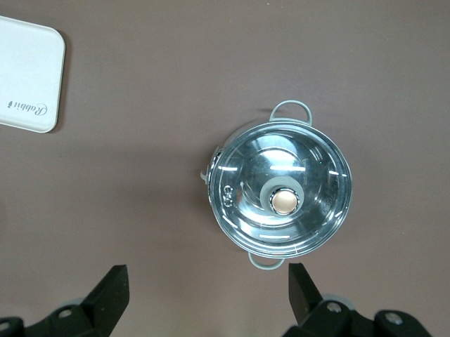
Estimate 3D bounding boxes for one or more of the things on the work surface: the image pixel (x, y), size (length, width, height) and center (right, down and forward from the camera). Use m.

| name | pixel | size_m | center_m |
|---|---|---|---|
| pot with glass lid | [279, 188] | [0.316, 0.242, 0.182] | [0.110, 0.060, 0.508] |

